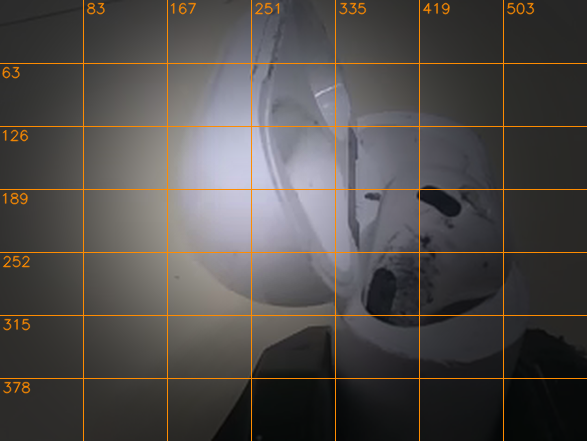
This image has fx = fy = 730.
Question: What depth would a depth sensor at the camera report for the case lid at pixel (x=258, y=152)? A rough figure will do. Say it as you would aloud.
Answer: sixty-eight millimetres

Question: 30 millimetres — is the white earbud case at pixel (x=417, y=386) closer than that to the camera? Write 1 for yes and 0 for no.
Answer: 0

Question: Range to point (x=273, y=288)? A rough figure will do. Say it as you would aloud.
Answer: seventy-three millimetres

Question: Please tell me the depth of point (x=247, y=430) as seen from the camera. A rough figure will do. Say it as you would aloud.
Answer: sixty-six millimetres

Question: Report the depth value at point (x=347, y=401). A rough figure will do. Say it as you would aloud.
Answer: seventy-five millimetres

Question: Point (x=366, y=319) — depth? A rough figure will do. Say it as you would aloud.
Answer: seventy-one millimetres

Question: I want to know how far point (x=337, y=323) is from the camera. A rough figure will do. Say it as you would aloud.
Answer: seventy-four millimetres

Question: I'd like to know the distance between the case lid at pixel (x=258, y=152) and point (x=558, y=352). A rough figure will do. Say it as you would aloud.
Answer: thirty-seven millimetres

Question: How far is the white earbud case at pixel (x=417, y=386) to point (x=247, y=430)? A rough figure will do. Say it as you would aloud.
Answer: seventeen millimetres

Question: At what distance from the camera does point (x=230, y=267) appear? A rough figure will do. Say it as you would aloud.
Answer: seventy-three millimetres

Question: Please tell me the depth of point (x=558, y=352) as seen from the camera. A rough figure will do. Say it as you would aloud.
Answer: seventy-three millimetres

